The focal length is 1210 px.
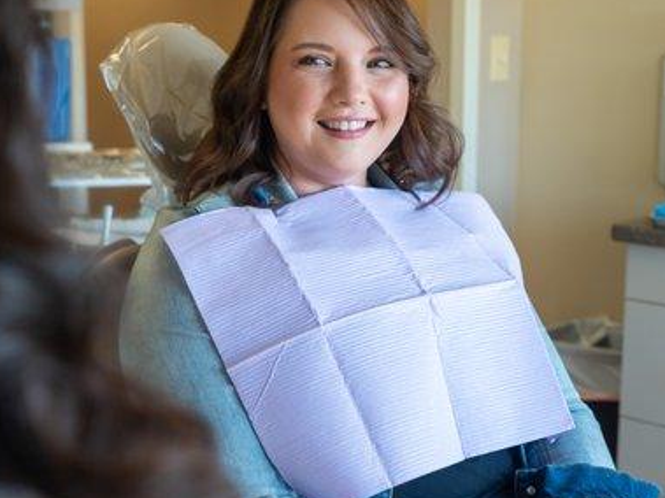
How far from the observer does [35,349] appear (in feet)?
1.54

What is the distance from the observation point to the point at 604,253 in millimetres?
3281

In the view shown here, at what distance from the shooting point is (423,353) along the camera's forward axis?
1547mm

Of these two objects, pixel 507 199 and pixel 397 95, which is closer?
pixel 397 95

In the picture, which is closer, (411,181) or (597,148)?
(411,181)

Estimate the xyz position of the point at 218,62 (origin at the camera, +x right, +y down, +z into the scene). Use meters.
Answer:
(-0.18, -0.29, 1.88)

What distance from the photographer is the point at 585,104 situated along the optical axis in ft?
10.7

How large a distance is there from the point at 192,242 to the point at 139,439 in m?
1.03

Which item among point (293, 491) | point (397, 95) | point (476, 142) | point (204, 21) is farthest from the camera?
point (204, 21)

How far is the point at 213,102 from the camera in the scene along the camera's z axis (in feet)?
5.82

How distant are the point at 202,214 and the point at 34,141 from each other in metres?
1.13

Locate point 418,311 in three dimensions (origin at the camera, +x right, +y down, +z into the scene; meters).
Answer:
(0.11, 0.08, 1.57)

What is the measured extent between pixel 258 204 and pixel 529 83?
6.14 ft

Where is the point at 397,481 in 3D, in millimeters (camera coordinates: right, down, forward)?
(80, 286, 1488)

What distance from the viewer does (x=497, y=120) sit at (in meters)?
3.36

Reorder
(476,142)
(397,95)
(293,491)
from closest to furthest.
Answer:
(293,491) → (397,95) → (476,142)

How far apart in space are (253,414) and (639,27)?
2.01 m

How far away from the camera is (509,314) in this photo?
1.66m

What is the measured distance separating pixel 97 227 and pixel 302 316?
112 cm

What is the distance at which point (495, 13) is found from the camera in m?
3.30

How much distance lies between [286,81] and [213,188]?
0.61ft

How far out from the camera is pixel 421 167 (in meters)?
1.82
